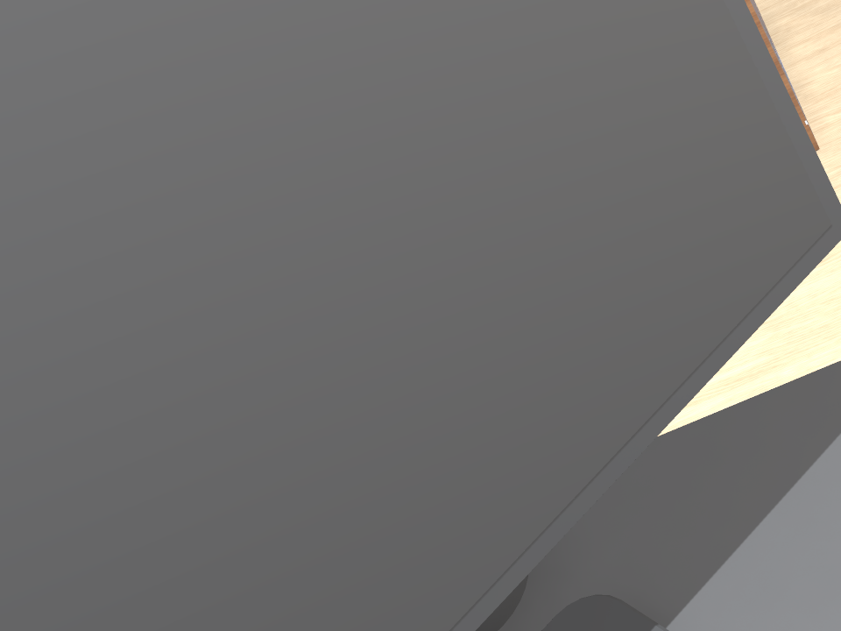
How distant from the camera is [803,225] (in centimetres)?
67.5

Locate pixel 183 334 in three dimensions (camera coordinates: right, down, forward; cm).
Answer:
(-8.0, 0.6, 52.7)

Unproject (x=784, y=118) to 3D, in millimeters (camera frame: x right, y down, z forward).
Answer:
(152, -82, 652)

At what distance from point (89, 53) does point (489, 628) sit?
1.393 feet

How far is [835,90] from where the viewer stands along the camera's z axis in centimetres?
221.4

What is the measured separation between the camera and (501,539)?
0.630 meters

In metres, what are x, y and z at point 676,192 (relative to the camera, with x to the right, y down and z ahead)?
(0.103, -0.049, 0.630)

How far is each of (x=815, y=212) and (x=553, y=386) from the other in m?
0.148

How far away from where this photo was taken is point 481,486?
61.6 centimetres

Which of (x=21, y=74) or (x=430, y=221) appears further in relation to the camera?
(x=430, y=221)

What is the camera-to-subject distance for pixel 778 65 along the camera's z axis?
2.051 metres

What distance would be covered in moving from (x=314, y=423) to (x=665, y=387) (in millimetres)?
168

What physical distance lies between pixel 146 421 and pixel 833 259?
156.6 centimetres

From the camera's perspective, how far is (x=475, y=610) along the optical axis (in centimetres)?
63.3

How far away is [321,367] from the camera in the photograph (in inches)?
22.08

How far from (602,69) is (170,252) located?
184 mm

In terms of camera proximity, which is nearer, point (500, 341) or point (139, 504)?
point (139, 504)

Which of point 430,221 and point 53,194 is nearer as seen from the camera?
point 53,194

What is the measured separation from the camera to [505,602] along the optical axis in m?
0.806

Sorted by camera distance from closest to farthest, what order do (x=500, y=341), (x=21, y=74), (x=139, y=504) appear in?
(x=21, y=74) → (x=139, y=504) → (x=500, y=341)

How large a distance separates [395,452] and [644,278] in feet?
0.420

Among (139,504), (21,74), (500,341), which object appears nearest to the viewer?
(21,74)

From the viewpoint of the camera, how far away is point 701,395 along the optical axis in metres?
1.915
